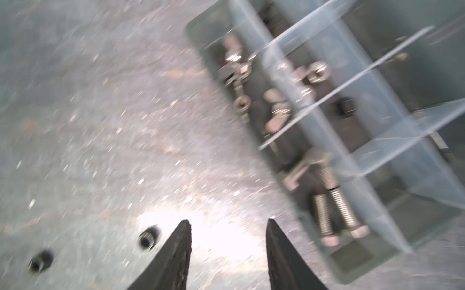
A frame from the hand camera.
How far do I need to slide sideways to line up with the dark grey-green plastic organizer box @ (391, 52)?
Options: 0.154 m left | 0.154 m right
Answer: 0.154 m right
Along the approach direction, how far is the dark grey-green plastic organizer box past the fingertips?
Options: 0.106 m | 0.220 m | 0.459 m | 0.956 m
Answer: 0.106 m
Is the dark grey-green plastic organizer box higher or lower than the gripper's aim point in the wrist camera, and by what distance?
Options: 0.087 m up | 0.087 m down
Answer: 0.087 m up
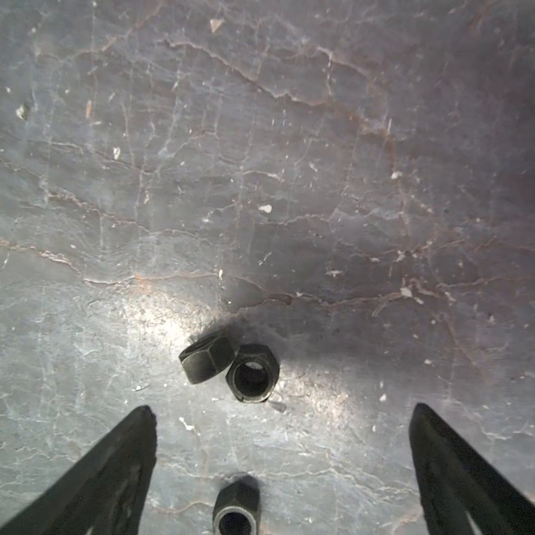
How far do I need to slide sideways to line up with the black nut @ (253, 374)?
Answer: 0.012 m left
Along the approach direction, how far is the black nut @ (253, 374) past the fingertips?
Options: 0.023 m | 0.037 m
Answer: 0.037 m
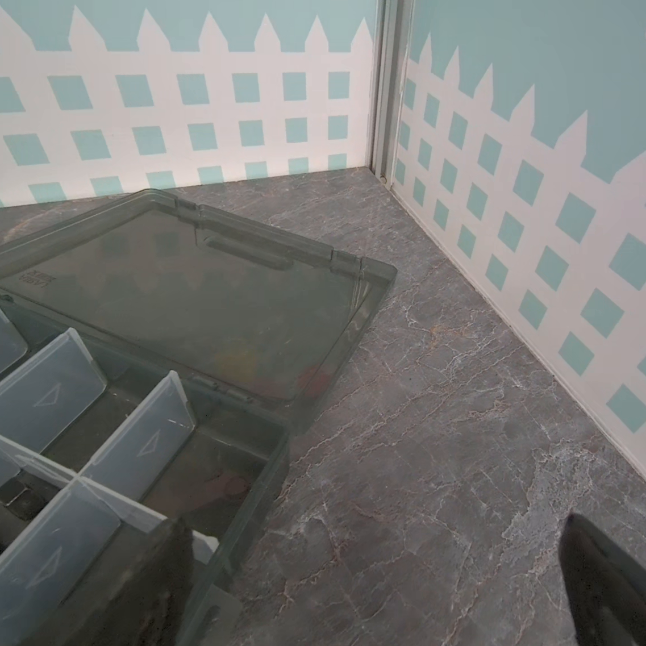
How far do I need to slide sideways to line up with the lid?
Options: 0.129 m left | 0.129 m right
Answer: 0.129 m left
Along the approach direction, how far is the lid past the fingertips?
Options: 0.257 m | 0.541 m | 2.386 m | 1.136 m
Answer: 0.257 m
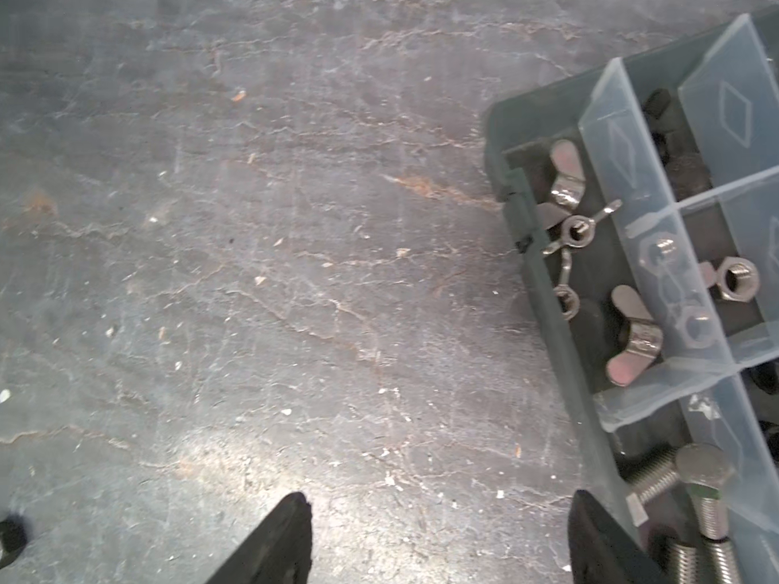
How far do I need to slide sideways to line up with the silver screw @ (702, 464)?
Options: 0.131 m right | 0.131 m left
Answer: 0.131 m right
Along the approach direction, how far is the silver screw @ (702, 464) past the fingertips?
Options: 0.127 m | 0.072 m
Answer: 0.072 m
